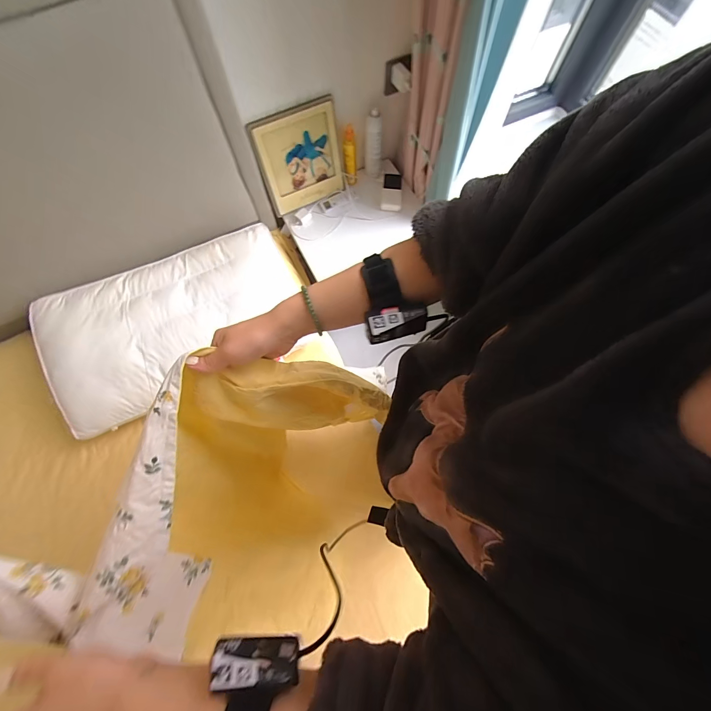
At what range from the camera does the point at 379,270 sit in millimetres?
374

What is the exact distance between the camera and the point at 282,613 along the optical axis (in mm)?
630

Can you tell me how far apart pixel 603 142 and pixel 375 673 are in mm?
416

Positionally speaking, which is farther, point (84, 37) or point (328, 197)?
point (328, 197)

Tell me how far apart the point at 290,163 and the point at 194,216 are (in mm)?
420

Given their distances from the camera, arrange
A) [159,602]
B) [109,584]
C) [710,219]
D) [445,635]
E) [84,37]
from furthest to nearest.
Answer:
[84,37] > [159,602] > [109,584] > [445,635] > [710,219]

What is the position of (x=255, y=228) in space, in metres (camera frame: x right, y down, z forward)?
(-0.299, -0.380, 1.033)

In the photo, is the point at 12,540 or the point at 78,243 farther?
the point at 78,243

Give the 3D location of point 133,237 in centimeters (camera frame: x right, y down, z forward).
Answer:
(-80.5, -42.8, 125.7)

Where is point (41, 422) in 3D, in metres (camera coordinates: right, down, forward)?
(-0.830, 0.177, 0.915)

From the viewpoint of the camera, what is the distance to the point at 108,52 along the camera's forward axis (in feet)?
2.533

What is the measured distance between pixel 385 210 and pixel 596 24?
103.2 centimetres

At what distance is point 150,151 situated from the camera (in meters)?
1.003

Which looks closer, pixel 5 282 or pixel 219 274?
pixel 219 274

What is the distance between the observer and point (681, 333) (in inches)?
6.23

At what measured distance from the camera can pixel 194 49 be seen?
0.711 meters

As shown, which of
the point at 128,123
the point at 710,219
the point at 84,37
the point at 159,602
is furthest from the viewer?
the point at 128,123

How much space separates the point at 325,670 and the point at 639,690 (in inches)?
8.75

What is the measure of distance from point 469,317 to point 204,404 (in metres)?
0.325

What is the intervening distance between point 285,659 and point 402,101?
125.1 cm

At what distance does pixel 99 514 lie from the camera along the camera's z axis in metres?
0.935

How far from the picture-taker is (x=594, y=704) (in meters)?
0.150

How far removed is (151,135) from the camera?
37.86 inches
